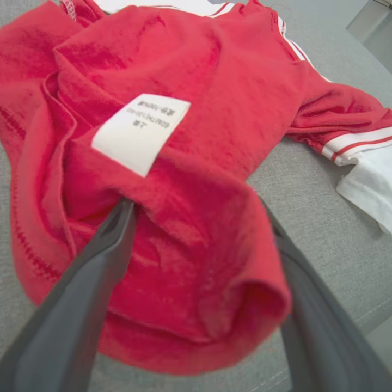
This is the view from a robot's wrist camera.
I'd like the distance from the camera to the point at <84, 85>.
Approximately 13 cm.

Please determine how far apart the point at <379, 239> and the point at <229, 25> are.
Approximately 23 cm.

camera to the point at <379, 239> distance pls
Approximately 24 cm.

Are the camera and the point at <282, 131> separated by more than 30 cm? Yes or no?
No.

